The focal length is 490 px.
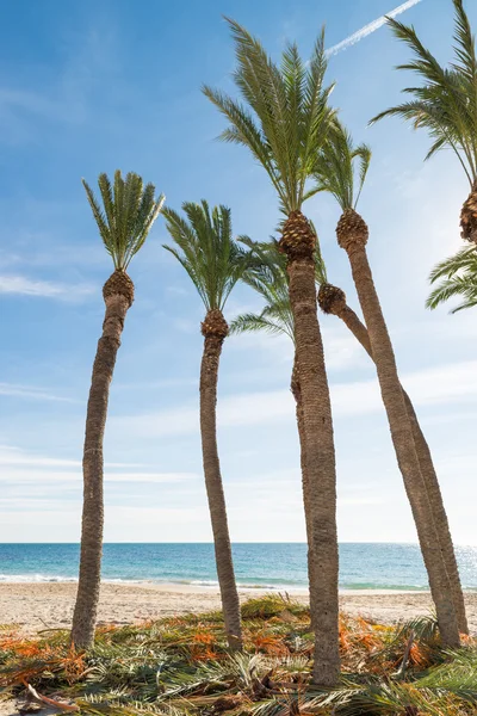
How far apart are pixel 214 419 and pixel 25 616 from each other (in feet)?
39.1

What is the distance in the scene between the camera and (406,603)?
925 inches

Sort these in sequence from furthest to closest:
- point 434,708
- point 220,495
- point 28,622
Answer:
1. point 28,622
2. point 220,495
3. point 434,708

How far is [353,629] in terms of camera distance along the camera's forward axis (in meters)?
10.1

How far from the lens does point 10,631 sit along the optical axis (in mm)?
12469

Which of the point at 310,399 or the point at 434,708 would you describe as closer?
the point at 434,708

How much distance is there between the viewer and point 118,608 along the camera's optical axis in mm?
20031

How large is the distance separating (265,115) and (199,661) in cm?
892

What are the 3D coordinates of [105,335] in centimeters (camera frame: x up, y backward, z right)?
(47, -1057, -285)

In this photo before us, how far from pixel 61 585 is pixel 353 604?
28.7 metres

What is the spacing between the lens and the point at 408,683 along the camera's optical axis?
5.56m

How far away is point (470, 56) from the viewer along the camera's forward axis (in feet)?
32.1

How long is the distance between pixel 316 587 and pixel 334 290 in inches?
329

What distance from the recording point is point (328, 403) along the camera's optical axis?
7324 millimetres

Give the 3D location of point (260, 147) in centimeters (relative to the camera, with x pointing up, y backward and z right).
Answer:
(401, -938, 42)

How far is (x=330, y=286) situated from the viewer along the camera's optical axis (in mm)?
13305

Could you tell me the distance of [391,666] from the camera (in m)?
6.90

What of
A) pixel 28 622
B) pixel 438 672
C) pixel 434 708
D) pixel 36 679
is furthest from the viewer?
pixel 28 622

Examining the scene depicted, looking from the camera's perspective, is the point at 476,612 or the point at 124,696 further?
the point at 476,612

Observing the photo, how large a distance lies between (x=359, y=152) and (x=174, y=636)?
40.1 ft

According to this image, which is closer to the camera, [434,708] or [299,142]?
[434,708]

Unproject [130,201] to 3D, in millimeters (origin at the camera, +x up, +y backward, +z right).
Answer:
(3660, -11492, -2519)

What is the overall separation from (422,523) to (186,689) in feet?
16.2
